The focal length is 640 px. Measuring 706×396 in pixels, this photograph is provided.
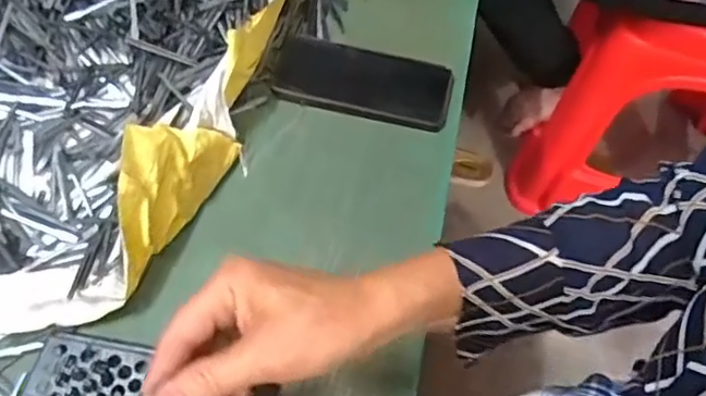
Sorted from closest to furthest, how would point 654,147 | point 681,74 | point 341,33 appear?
point 341,33 → point 681,74 → point 654,147

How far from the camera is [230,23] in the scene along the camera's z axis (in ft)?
2.068

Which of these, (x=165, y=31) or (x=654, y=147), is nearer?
(x=165, y=31)

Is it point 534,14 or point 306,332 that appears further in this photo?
point 534,14

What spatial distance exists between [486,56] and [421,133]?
2.444 feet

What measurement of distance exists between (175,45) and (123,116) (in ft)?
0.314

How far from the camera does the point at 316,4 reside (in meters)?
0.672

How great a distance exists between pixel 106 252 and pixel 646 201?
387 millimetres

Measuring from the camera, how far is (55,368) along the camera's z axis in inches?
15.45

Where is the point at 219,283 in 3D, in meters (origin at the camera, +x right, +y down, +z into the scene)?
(-0.067, 0.043, 0.318)

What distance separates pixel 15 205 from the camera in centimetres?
51.2

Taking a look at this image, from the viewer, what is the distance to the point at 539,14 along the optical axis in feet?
3.222

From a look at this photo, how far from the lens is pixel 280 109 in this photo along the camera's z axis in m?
0.602

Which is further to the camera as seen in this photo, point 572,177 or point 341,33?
point 572,177

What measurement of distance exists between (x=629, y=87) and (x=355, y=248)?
2.116 feet

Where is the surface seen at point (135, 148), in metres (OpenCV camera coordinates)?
(-0.157, -0.036, 0.459)

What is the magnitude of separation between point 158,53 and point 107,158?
0.392ft

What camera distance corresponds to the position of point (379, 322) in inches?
12.96

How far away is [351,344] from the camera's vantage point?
1.061 ft

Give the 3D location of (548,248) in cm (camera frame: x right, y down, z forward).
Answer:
(11.1, 2.9, 36.1)

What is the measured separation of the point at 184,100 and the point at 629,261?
1.296 feet

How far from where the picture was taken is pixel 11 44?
0.585 metres

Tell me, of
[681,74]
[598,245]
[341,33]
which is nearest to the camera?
[598,245]
